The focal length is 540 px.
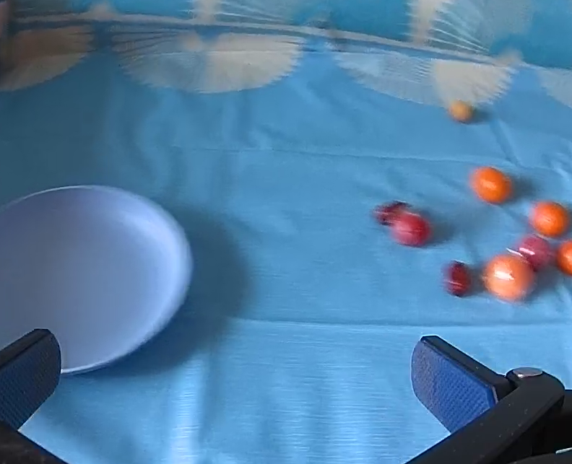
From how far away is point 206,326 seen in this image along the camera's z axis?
1.361 ft

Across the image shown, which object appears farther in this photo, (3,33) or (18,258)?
(3,33)

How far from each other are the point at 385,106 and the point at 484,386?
60.3cm

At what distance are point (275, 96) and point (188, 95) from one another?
4.43 inches

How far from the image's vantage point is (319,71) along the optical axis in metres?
0.710

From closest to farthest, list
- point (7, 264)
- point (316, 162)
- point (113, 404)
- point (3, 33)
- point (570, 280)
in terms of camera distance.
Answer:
point (113, 404) < point (7, 264) < point (570, 280) < point (316, 162) < point (3, 33)

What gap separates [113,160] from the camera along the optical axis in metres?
0.570

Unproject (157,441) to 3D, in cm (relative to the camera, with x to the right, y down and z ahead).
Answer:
(-8.4, 14.2, 33.8)

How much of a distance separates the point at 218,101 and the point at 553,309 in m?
0.458

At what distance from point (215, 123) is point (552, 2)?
0.533 meters

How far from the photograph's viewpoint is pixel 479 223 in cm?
51.7

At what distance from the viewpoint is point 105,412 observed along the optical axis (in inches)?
13.77

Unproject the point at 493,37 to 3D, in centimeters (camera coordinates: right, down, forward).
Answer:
(31.0, -28.1, 71.9)

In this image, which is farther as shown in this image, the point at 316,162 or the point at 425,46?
the point at 425,46

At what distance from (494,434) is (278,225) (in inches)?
17.17

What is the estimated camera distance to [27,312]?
401 mm

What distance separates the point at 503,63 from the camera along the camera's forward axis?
0.739 meters

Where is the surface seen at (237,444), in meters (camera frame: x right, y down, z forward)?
(-0.030, 0.142, 0.340)

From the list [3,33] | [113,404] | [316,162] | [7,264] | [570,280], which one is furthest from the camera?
[3,33]

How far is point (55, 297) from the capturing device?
418 millimetres

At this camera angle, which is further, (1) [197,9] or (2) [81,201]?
(1) [197,9]

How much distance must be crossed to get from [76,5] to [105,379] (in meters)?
0.547

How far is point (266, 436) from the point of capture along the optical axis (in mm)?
345
